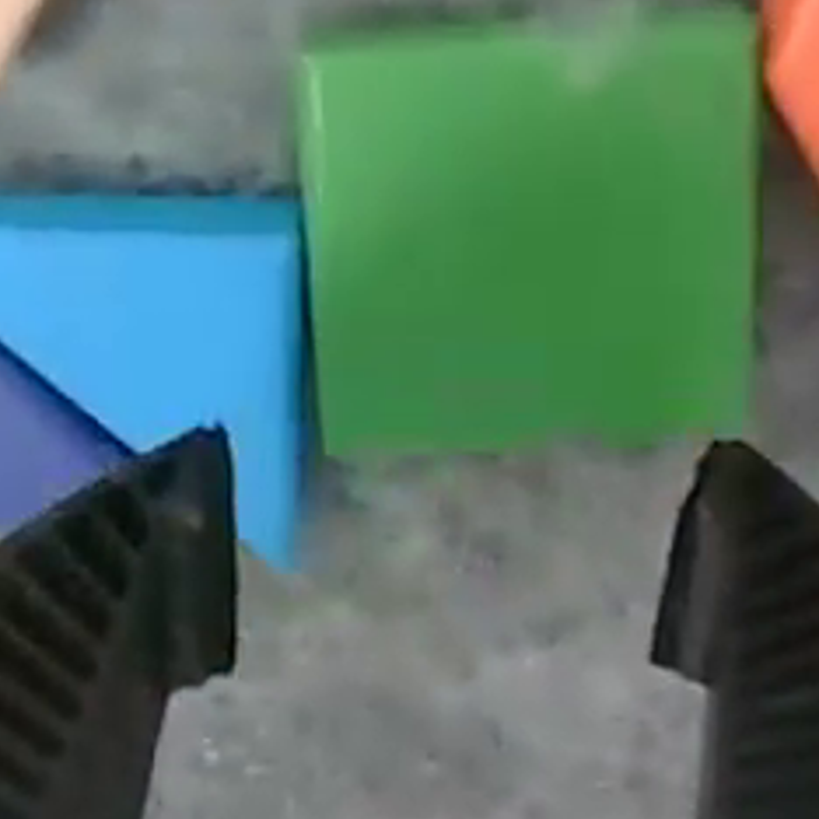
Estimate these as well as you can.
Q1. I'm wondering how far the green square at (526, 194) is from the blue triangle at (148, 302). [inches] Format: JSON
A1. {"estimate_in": 1.3}

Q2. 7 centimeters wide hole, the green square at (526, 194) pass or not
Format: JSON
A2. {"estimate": true}

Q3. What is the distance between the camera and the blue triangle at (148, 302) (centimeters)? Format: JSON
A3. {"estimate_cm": 13.2}

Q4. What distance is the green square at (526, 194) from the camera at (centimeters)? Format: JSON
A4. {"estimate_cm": 12.3}

